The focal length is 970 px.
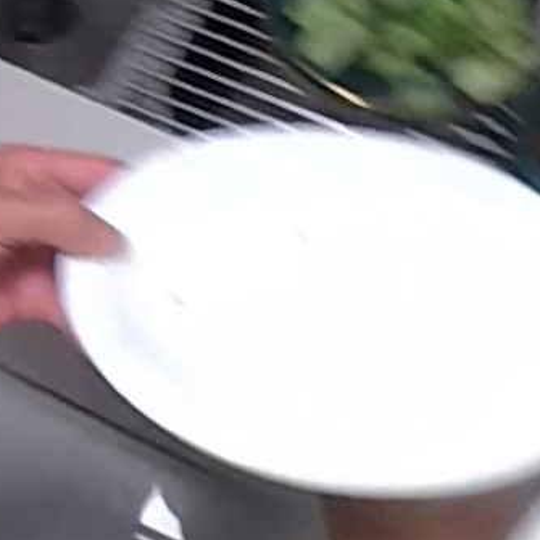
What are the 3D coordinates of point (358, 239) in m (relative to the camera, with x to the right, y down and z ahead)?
(0.042, -0.014, 0.478)

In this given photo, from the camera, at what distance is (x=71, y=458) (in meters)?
1.46

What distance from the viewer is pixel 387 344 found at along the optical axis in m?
0.46

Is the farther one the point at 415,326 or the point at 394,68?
the point at 394,68

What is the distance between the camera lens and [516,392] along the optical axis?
1.447ft

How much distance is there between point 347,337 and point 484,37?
496 mm

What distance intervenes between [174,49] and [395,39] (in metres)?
0.20

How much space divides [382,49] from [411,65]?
29 mm

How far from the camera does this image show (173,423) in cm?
41.5

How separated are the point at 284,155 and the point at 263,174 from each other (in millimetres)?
15

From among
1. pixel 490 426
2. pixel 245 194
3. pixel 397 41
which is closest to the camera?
pixel 490 426

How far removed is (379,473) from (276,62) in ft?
1.82

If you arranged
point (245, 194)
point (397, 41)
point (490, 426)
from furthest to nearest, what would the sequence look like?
point (397, 41) → point (245, 194) → point (490, 426)

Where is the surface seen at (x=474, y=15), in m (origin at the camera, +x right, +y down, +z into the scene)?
(0.171, -0.214, 0.863)

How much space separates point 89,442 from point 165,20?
2.530ft

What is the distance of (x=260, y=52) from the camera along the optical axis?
899 mm

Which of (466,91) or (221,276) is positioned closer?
(221,276)

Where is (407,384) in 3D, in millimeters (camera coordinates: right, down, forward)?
(62, 52, 444)

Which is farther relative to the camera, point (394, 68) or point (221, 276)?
point (394, 68)

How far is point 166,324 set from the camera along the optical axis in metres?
0.45

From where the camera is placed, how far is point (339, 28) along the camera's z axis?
86.3 centimetres

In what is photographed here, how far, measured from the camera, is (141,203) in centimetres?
46.7

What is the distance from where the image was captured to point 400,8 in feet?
2.80
